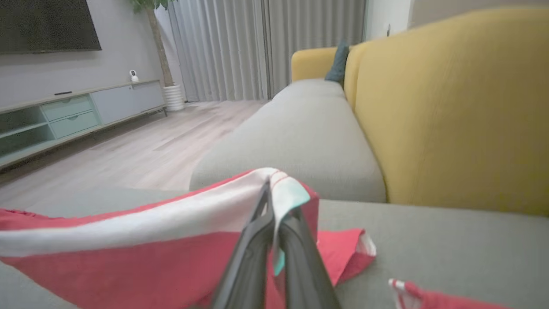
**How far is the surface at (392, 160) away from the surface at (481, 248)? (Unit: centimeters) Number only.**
30.4

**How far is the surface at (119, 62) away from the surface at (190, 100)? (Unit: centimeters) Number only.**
147.5

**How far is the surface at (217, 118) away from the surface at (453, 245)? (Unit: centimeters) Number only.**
273.5

